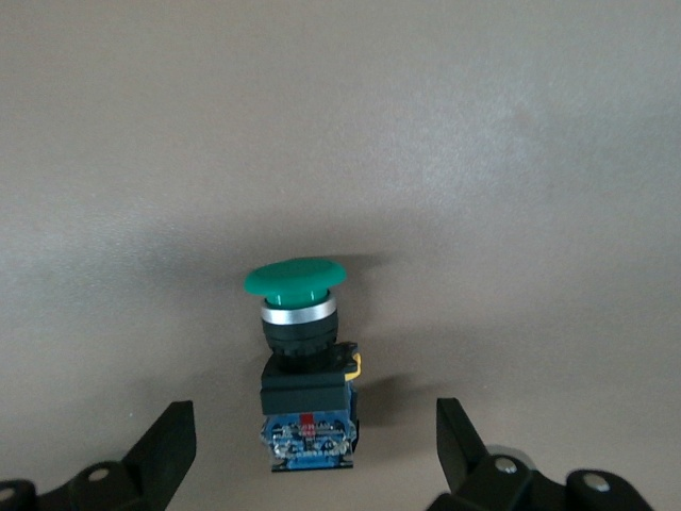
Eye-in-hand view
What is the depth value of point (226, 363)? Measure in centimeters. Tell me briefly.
Maybe 18.6 cm.
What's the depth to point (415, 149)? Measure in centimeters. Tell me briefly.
About 17.1 cm.
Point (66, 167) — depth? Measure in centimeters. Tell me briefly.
Its depth is about 17.8 cm.
